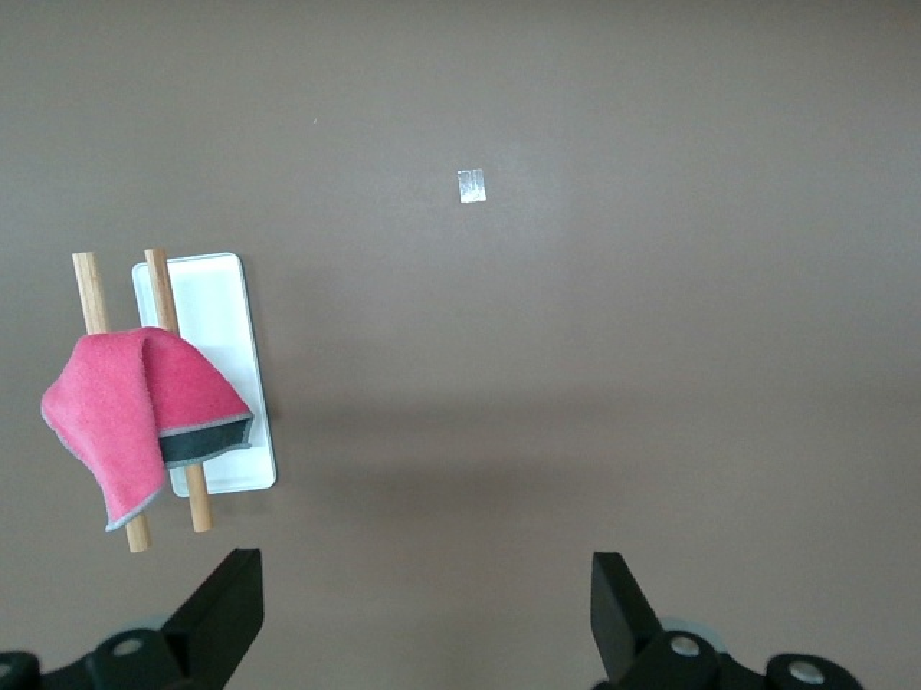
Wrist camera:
The forward distance from the fingertips along the approach axis to the cloth at (138, 410) is 253 millimetres.
The left/right displacement of the cloth at (138, 410) relative to the tool tip is 236 millimetres left.
